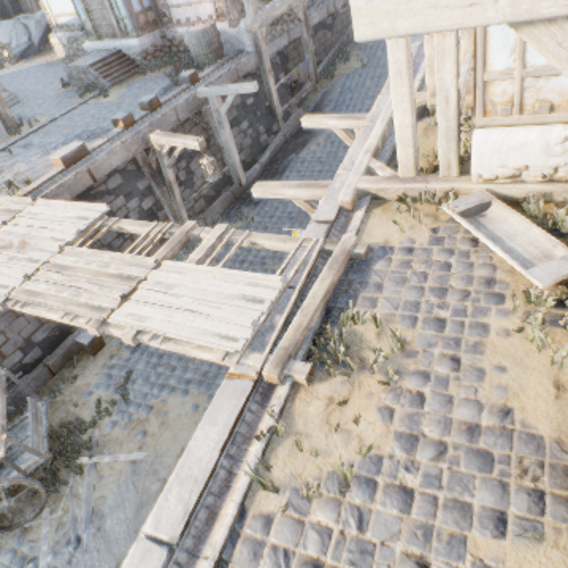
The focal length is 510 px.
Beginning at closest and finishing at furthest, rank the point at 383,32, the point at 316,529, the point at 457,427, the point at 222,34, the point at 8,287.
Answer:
the point at 383,32, the point at 316,529, the point at 457,427, the point at 8,287, the point at 222,34

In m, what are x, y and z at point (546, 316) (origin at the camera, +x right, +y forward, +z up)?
(2.66, 5.27, -0.32)

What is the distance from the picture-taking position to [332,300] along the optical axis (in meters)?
6.28

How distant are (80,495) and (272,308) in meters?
5.47

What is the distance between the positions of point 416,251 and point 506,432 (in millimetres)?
2715

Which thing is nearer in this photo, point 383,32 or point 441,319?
point 383,32

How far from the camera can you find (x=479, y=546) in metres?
3.93

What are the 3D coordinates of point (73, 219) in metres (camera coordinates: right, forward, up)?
(-3.76, 8.90, 1.16)

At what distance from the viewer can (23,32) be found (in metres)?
24.3

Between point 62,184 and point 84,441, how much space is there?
542 cm

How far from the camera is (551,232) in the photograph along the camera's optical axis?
20.9 ft

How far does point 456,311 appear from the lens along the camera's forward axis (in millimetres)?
5717

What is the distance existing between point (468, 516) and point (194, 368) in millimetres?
7198

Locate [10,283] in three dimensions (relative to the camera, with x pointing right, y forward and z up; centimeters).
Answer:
(-427, 779, 2)

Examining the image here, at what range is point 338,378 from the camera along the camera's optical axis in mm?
5375

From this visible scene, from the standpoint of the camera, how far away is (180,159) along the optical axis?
13.8 meters

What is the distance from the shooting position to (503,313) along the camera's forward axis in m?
5.56

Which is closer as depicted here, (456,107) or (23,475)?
(456,107)

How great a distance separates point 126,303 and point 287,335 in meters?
2.41

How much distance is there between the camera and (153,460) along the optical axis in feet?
29.7

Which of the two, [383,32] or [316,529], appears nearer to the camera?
[383,32]

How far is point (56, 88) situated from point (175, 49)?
4762 mm

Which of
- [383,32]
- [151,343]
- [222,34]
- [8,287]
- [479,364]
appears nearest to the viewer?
[383,32]
